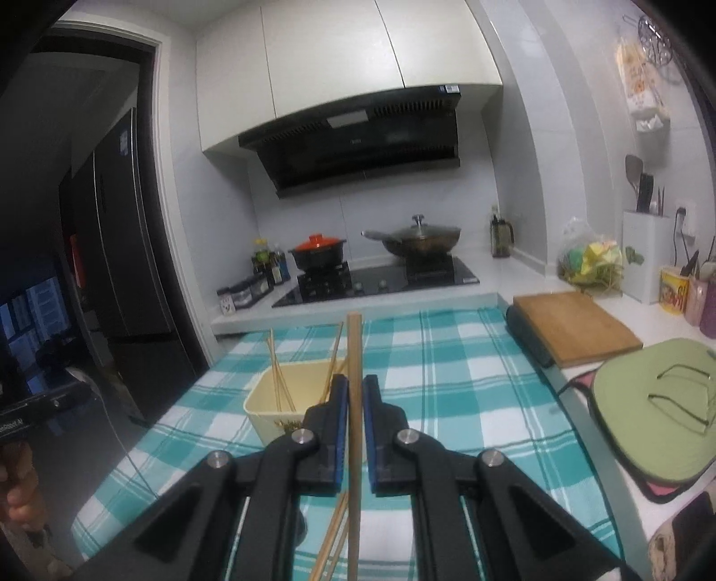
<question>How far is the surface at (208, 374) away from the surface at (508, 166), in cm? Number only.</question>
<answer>135.8</answer>
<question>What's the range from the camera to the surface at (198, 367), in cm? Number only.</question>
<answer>100.1</answer>
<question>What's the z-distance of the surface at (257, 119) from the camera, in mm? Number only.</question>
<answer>855</answer>
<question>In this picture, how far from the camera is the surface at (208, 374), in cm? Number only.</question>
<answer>71.6</answer>
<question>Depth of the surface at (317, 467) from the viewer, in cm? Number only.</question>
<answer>7.0</answer>
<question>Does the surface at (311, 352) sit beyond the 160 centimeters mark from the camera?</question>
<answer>No.</answer>
